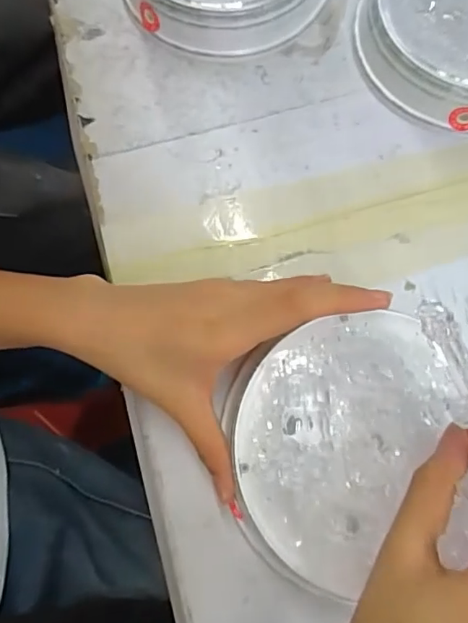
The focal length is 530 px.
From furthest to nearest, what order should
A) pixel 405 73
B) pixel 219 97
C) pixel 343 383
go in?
pixel 219 97, pixel 405 73, pixel 343 383

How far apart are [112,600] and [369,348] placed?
308mm

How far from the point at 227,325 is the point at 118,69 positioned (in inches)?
8.75

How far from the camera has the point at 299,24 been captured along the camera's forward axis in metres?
0.348

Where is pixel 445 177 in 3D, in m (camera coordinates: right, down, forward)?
(0.140, -0.090, 0.331)

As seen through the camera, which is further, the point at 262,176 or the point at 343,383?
the point at 262,176

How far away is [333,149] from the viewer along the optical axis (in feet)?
1.112

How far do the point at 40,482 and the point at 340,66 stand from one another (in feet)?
1.299

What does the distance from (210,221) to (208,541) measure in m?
0.184

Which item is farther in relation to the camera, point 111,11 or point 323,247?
point 111,11

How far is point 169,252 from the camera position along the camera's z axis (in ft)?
1.088

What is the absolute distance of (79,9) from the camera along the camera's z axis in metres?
0.373

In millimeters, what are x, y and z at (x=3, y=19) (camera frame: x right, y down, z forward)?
(-262, -339, 594)

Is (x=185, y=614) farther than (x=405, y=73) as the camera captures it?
No

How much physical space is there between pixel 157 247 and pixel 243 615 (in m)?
0.208

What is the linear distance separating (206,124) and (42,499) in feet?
1.039

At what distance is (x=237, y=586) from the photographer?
11.34 inches

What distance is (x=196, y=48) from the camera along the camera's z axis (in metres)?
0.352

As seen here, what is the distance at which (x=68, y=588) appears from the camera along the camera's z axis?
0.428 m

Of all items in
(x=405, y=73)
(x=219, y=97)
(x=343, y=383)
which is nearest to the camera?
(x=343, y=383)

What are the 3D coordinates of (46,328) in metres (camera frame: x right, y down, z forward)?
(-0.095, 0.006, 0.279)

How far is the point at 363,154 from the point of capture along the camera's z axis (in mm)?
338

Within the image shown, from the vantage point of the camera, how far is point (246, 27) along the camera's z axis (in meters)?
0.334
